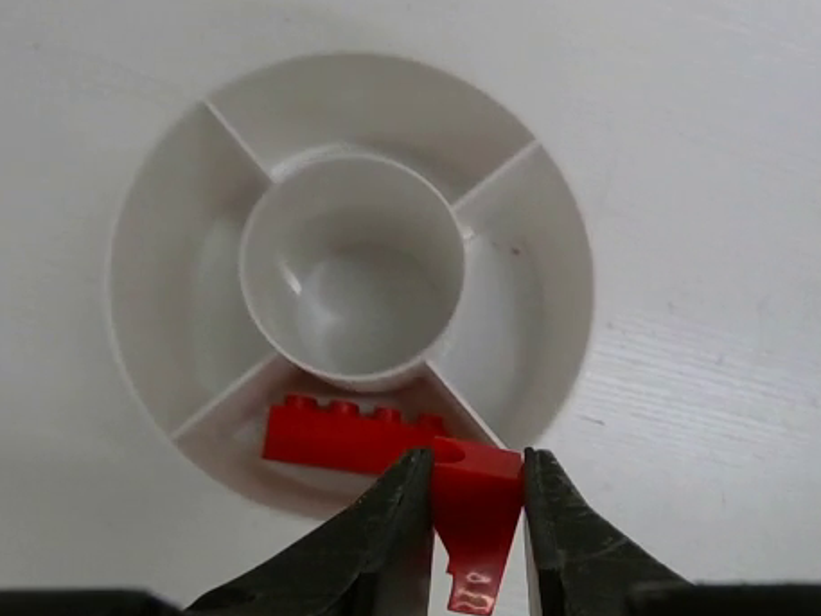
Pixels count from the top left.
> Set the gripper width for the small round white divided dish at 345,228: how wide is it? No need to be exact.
15 cm
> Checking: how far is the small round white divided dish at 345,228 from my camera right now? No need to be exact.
25 cm
